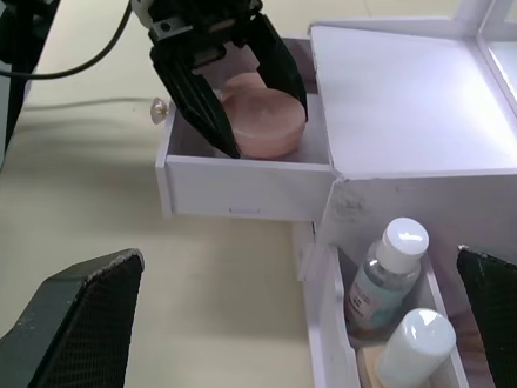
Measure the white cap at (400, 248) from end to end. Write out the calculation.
Real span: about 2.7 cm
Endpoints: (389, 269), (416, 221)
Apparent span = sqrt((416 - 389)^2 + (269 - 221)^2) = 55 px
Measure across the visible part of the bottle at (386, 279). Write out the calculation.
Real span: about 2.7 cm
Endpoints: (361, 267), (409, 291)
Apparent span = sqrt((409 - 361)^2 + (291 - 267)^2) = 54 px
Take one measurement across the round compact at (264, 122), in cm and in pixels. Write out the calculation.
Real span: about 4.6 cm
Endpoints: (230, 122), (304, 122)
Apparent span = 304 - 230 = 74 px
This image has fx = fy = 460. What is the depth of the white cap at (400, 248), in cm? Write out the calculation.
Depth = focal length * real span / apparent span = 460 * 2.7 / 55 = 22.6 cm
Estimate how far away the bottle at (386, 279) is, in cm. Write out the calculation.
Depth = focal length * real span / apparent span = 460 * 2.7 / 54 = 23.0 cm
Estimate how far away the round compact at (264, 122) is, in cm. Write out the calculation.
Depth = focal length * real span / apparent span = 460 * 4.6 / 74 = 28.6 cm
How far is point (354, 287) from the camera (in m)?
0.261
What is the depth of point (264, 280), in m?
0.324
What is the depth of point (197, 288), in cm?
31.6
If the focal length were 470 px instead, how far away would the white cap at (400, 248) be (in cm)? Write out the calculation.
Depth = focal length * real span / apparent span = 470 * 2.7 / 55 = 23.1 cm
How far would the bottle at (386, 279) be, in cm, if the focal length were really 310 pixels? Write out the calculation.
Depth = focal length * real span / apparent span = 310 * 2.7 / 54 = 15.5 cm
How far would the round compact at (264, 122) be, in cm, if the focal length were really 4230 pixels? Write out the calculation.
Depth = focal length * real span / apparent span = 4230 * 4.6 / 74 = 262.9 cm
